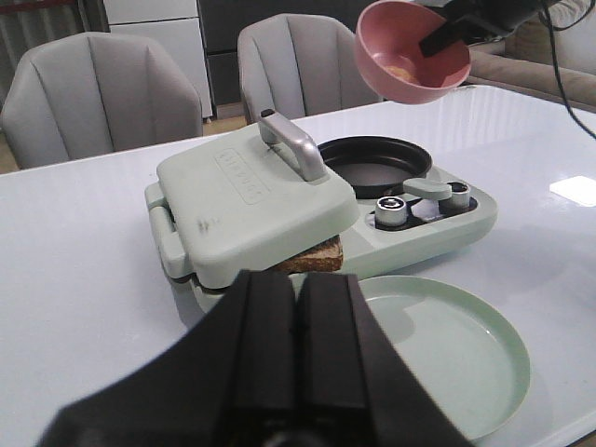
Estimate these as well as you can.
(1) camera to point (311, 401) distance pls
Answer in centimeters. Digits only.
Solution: 7.0
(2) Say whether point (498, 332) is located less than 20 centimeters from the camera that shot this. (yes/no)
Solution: no
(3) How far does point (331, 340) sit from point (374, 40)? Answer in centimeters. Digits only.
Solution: 50.9
